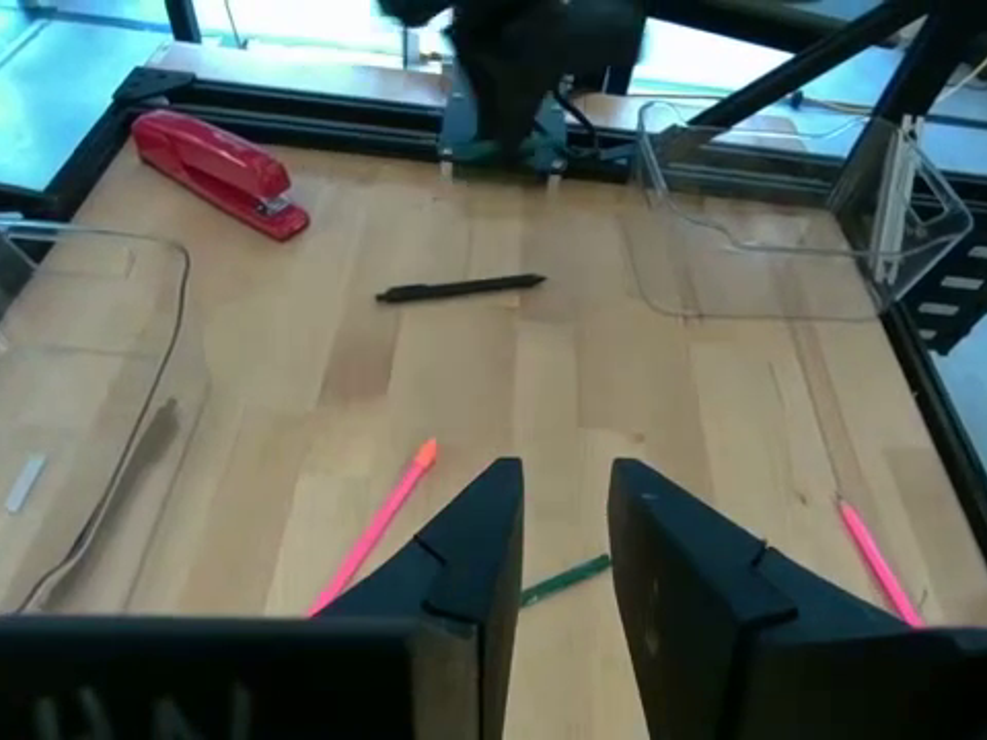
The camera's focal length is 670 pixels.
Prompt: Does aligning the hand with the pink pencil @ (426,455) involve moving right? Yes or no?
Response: no

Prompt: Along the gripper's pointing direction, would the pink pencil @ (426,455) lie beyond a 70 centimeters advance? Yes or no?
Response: no

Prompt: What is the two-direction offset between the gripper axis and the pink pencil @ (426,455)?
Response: left by 6.7 centimeters / down by 15.0 centimeters

